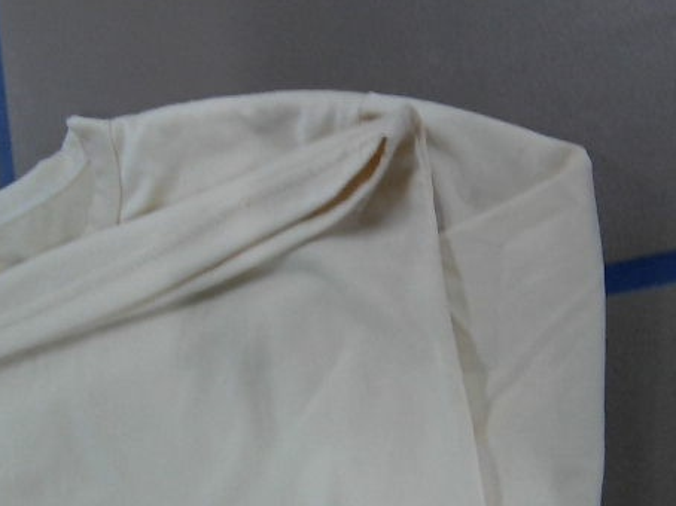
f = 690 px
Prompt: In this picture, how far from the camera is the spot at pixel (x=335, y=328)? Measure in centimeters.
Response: 23.7

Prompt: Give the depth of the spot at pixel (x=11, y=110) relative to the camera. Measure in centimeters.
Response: 32.4

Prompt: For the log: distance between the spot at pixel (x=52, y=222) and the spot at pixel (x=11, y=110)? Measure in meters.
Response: 0.062

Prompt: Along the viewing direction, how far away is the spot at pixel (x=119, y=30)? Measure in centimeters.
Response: 30.3

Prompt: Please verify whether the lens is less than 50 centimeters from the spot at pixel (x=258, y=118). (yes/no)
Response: Yes.

